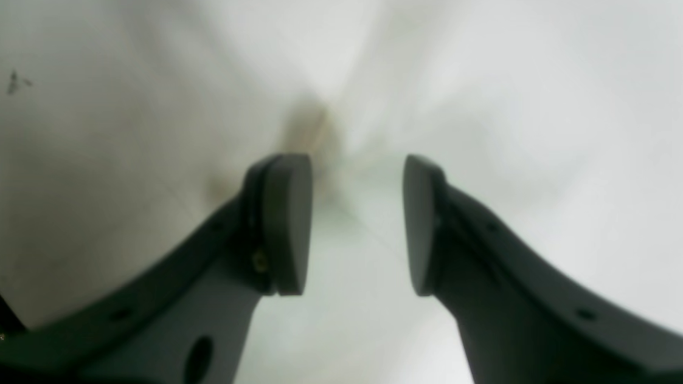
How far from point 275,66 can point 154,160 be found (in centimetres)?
8.7

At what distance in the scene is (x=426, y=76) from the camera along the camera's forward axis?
0.186 meters

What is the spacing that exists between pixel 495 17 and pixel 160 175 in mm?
210

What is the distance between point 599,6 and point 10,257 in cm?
37.0

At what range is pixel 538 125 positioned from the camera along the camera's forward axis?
182 mm

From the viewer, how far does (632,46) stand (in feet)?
0.591

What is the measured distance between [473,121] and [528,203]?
55 mm

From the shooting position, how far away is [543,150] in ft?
0.595

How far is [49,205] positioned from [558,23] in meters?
0.311

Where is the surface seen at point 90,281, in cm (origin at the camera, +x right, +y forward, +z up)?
(-14.3, 19.5, -5.1)

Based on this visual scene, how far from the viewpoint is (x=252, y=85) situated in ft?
0.625

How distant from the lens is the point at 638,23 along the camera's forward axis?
18.0cm

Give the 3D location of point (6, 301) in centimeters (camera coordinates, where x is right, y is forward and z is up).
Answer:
(-19.4, 19.9, -6.4)

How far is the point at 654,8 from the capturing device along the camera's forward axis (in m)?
0.180

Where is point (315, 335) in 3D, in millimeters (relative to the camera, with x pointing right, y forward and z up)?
(-14, 186, -81)

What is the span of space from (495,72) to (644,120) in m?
0.088

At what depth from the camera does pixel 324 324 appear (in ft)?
0.612

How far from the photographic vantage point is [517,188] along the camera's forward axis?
18.2 cm
